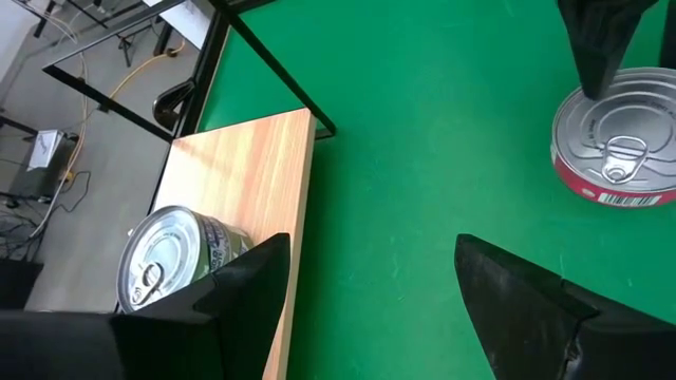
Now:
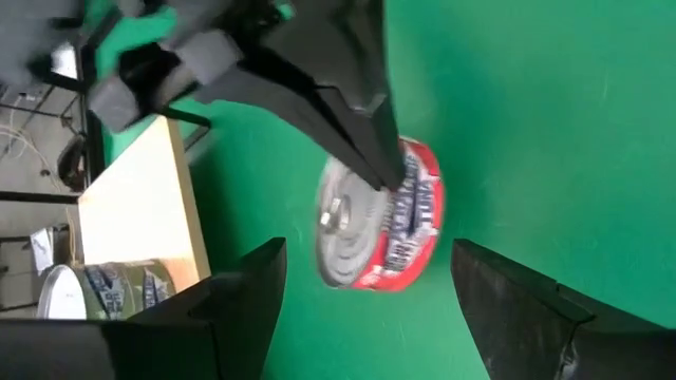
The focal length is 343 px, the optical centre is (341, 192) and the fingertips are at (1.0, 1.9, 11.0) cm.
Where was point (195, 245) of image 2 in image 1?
[296, 237]
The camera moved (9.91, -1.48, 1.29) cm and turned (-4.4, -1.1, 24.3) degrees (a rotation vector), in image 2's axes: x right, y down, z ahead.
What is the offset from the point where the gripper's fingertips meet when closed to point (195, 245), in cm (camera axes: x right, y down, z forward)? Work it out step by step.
Match in image 1: (296, 237)
Lens distortion: small
Without the rotation = (296, 237) rotated by (4.4, 1.1, -24.3) degrees = (320, 224)
Parallax in x = 320 - 195 = 125 px
Pixels from centre = 320 - 341 = -21 px
Depth = (focal length * move right - pixels from centre * move ahead) / parallax = (343 * 9.91 - (-21) * 1.29) / 125 = (3399.13 - (-27.09)) / 125 = 3426.22 / 125 = 27.4 cm
Right of the camera = (x - centre x) * depth / focal length = (195 - 341) * 27.4 / 343 = -11.7 cm
Down from the camera = (y - centre y) * depth / focal length = (245 - 192) * 27.4 / 343 = 4.2 cm
From the fingertips = (right, down, depth) - fingertips = (-11.7, 4.2, 27.4) - (1.0, 1.9, 11.0) = (-12.7, 2.3, 16.4) cm
Would closing now pinch that exact spot? no
